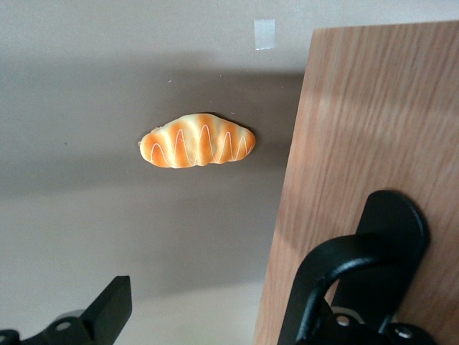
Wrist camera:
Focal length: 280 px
will need to grip the striped orange bread roll, how wide is it
Use millimetres.

Approx. 60mm

Longest side of the striped orange bread roll — how long in millimetres?

Approx. 135mm

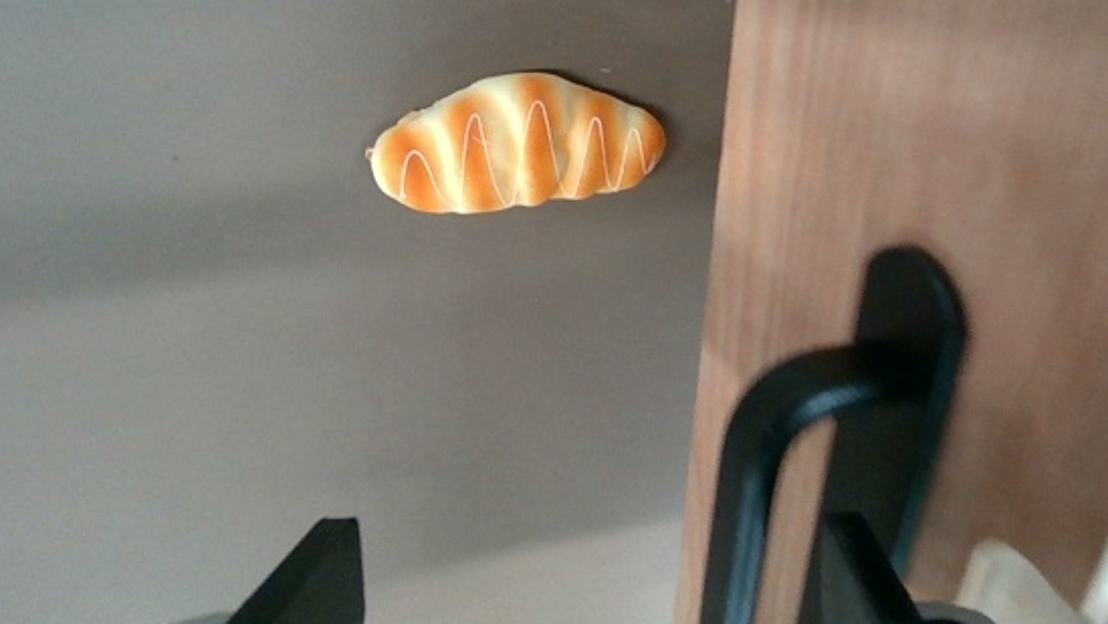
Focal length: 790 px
will need to grip the bread roll, how wide is it
Use millimetres.

Approx. 59mm

Longest side of the bread roll — how long in millimetres?

Approx. 135mm

